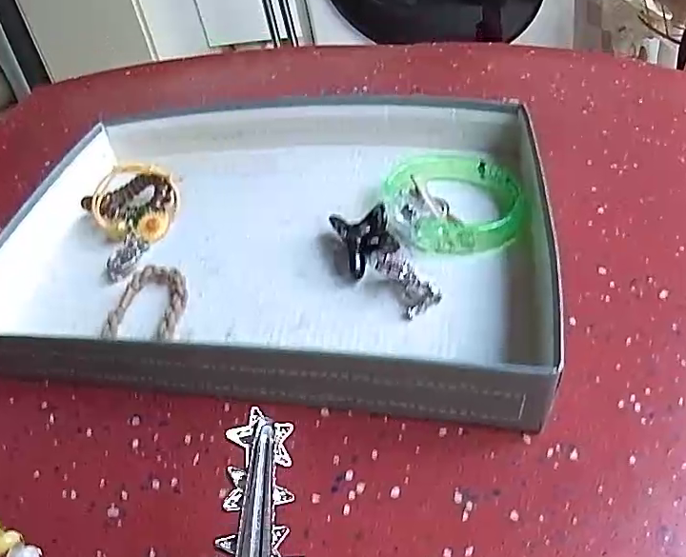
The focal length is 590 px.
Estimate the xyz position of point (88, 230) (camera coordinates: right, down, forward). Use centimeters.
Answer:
(-15.8, -3.6, 34.8)

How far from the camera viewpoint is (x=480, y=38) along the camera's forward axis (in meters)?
1.260

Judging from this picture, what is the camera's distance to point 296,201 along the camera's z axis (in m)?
0.333

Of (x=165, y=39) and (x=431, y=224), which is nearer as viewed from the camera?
(x=431, y=224)

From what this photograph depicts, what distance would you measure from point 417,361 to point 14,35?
1.269 metres

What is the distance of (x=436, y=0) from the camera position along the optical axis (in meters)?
1.215

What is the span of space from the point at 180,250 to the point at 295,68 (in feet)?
0.879

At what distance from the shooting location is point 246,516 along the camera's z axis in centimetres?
12.5

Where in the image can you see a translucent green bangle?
(492, 198)

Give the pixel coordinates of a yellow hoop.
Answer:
(134, 198)

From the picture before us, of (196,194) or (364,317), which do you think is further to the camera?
(196,194)

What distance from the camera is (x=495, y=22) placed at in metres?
1.225

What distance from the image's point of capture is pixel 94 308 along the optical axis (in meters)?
0.289

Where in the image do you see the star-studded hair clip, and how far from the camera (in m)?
(256, 505), 0.127 m

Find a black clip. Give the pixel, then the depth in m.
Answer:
[360, 238], 0.277 m

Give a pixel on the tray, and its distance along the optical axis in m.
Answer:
(261, 374), 0.220 m

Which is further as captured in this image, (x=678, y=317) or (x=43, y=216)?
(x=43, y=216)

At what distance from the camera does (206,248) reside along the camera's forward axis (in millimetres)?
310

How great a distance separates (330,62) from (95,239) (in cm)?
27.9

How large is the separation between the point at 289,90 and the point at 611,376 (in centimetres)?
34.3

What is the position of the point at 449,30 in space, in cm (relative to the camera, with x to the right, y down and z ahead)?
(25.8, -58.2, 126.1)

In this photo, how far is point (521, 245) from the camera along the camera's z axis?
0.287 m
